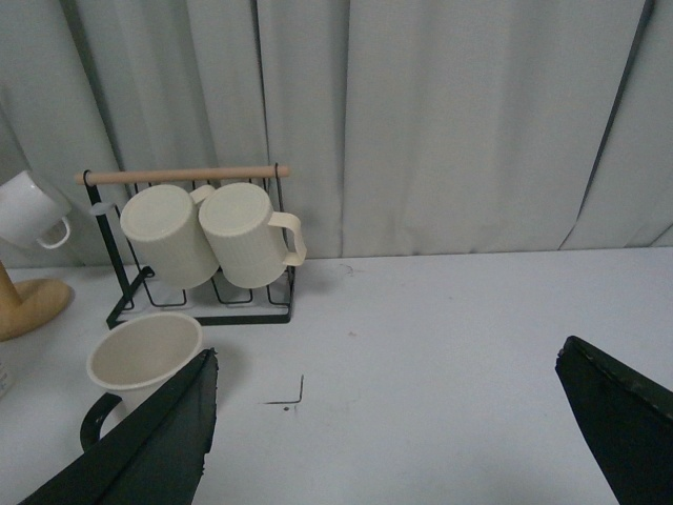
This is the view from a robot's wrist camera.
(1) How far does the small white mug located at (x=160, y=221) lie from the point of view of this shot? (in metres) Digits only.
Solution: 0.413
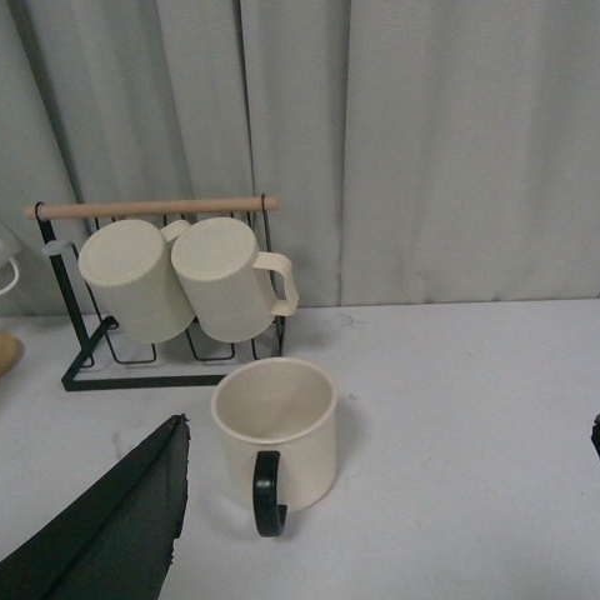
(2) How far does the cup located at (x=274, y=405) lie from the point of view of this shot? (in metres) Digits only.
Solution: 0.435
